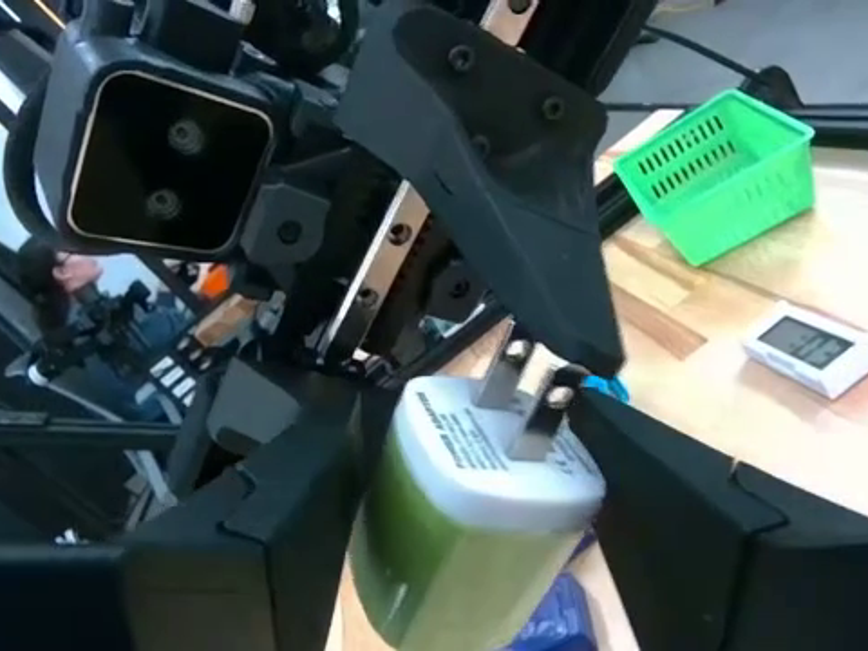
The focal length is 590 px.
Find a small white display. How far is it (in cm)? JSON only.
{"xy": [809, 346], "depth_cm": 30.6}
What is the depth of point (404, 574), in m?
0.09
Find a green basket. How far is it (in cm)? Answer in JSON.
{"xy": [704, 210], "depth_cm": 41.2}
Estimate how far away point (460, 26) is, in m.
0.12
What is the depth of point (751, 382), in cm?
33.1
